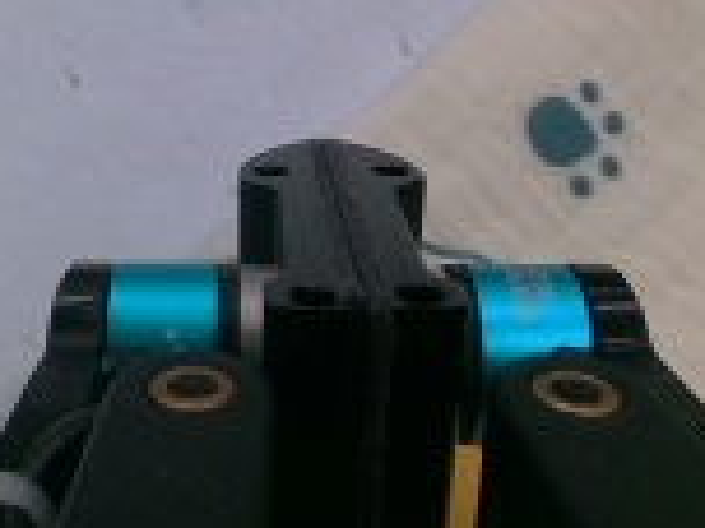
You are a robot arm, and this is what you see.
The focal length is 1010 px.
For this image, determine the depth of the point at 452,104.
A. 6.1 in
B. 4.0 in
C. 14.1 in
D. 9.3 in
A

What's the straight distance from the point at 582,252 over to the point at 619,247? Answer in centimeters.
0.7 cm.

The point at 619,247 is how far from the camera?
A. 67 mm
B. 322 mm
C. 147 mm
C

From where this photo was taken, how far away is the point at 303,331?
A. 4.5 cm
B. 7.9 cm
B

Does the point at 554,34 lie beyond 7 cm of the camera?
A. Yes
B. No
A

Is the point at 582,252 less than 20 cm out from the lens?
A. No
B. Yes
B

